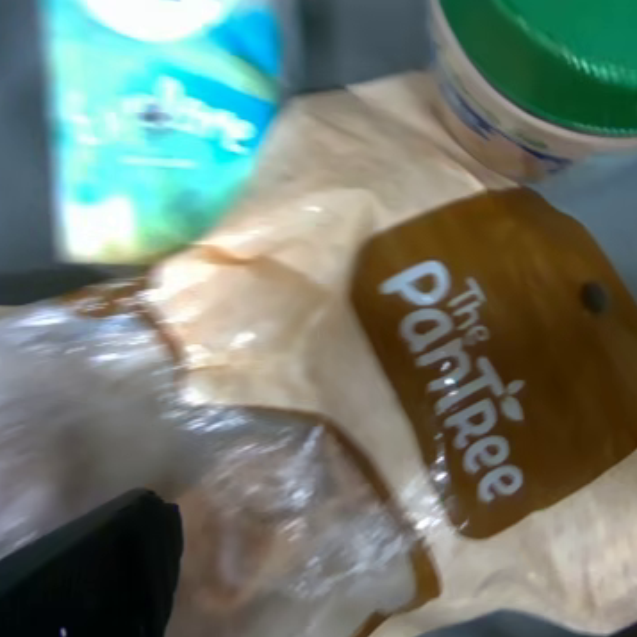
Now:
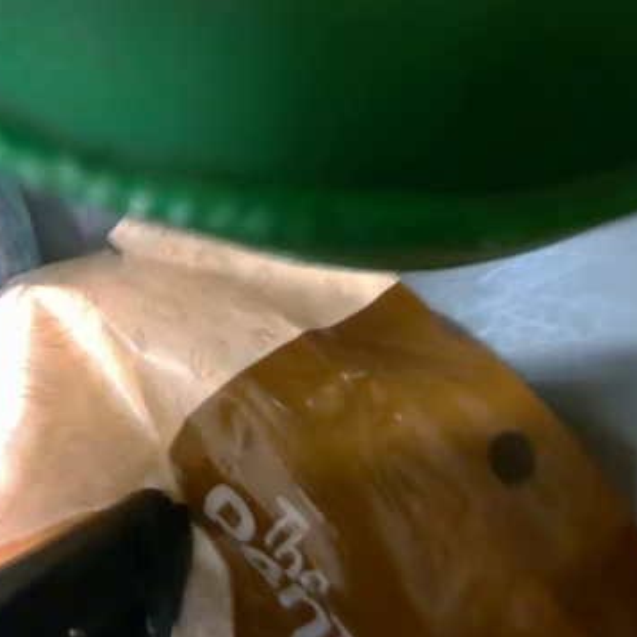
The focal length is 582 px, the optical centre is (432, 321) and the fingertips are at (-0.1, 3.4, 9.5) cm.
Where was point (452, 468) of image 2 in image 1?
[560, 293]
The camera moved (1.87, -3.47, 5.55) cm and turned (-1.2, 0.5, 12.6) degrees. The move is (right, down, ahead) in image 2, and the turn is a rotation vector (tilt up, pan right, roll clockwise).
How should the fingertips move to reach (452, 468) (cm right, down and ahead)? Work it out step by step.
Match in image 1: (560, 293)
Lens distortion: small
Corrected for the turn = (560, 293) rotated by (1.2, -0.5, -12.6) degrees = (544, 254)
Disparity in y = 254 - 468 = -214 px
Pixels from centre = 254 - 321 = -67 px
Depth = (focal length * move down - pixels from centre * move ahead) / disparity = (582 * (-3.47) - (-67) * 5.55) / (-214) = (-2019.54 - (-371.85)) / (-214) = -1647.69 / (-214) = 7.7 cm
Right of the camera = (x - centre x) * depth / focal length = (452 - 432) * 7.7 / 582 = 0.3 cm
Down from the camera = (y - centre y) * depth / focal length = (468 - 321) * 7.7 / 582 = 1.9 cm
Offset = (right, down, depth) - fingertips = (0.3, 1.9, 7.7) - (-0.1, 3.4, 9.5) = (0.4, -1.5, -1.8) cm
Would closing now pinch that exact spot? no
